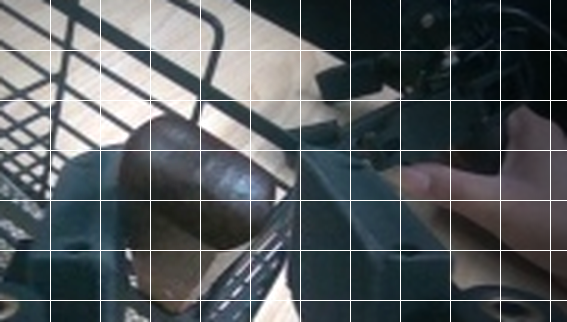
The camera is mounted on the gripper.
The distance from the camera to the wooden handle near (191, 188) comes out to four inches.
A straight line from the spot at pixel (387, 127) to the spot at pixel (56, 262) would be twelve inches long.
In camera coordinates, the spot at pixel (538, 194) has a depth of fifteen inches.
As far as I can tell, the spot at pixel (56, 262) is three inches from the camera.
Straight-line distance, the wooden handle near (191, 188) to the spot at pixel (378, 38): fifty-two inches.
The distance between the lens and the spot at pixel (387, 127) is fourteen inches.
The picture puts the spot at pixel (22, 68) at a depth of sixteen inches.
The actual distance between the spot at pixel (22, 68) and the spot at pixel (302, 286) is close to thirteen inches.
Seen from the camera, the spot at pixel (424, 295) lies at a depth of three inches.
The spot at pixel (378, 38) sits fifty-four inches from the camera.
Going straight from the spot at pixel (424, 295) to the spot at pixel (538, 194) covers thirteen inches.
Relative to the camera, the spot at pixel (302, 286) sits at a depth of four inches.
